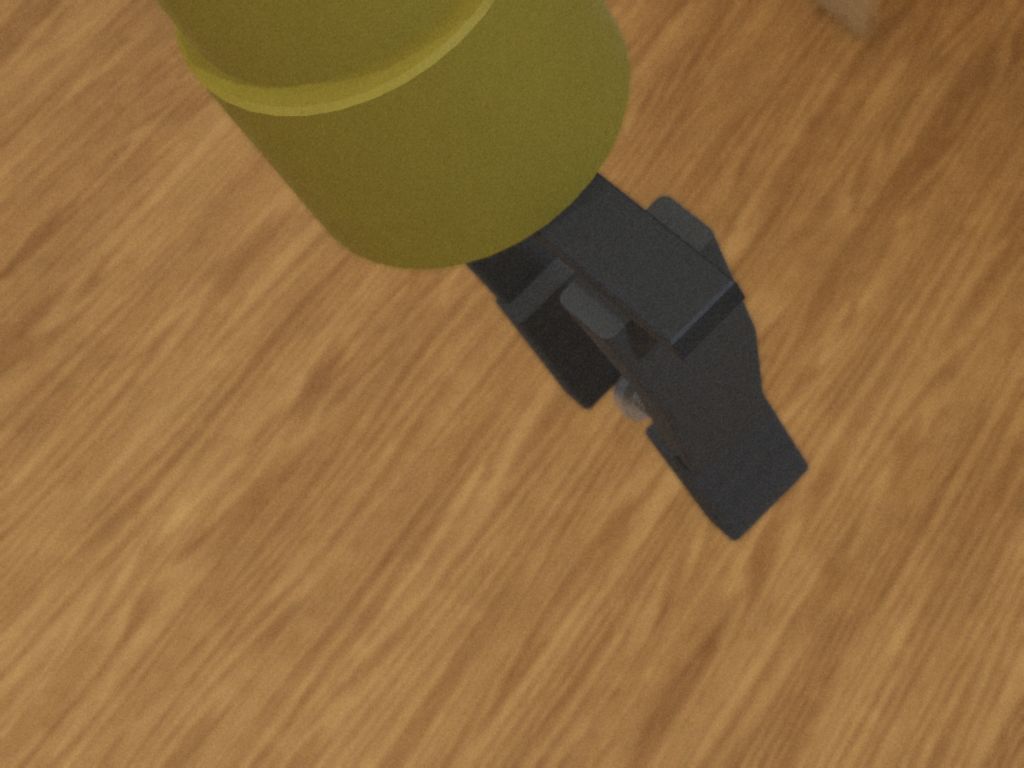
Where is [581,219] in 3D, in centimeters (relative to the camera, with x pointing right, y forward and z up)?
(1.1, 38.7, 2.7)

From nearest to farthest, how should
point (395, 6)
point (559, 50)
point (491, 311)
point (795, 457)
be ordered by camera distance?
1. point (395, 6)
2. point (559, 50)
3. point (795, 457)
4. point (491, 311)

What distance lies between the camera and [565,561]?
1655mm

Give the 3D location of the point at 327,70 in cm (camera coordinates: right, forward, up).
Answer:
(-2.7, 35.0, 4.6)

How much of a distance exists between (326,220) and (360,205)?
0.049 ft

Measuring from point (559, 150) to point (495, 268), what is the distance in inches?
3.94

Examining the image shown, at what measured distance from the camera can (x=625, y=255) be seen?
0.380 meters

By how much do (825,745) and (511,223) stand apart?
1.212 m

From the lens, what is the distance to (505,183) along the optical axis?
376 millimetres

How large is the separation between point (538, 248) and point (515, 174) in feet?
0.344

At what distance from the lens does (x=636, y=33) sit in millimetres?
2057

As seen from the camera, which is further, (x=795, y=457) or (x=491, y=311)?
(x=491, y=311)

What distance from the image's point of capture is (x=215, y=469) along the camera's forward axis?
171.4 cm

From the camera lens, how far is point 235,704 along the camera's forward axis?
5.159 ft

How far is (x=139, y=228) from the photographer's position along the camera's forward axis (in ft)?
6.194

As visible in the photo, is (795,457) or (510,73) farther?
(795,457)

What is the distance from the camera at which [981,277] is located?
6.068ft

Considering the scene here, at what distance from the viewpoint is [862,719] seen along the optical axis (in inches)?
61.58

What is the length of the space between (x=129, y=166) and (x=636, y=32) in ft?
1.479

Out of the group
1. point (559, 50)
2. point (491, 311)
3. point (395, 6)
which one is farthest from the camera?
point (491, 311)

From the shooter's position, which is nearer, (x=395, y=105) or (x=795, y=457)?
(x=395, y=105)

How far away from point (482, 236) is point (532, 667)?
122.7 centimetres

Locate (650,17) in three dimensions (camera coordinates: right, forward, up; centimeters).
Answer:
(12.0, 207.2, 31.7)
